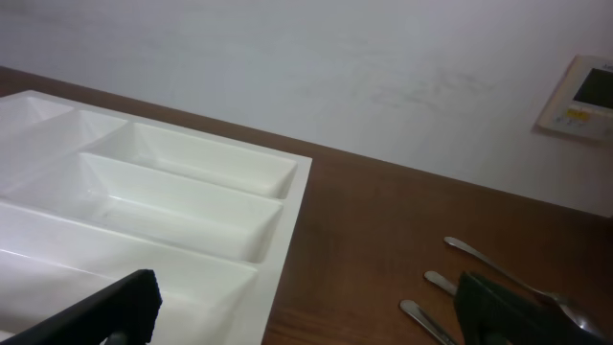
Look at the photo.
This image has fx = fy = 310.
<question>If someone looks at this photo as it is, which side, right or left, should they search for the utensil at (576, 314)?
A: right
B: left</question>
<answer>A</answer>
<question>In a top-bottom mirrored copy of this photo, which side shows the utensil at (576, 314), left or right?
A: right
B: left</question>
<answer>A</answer>
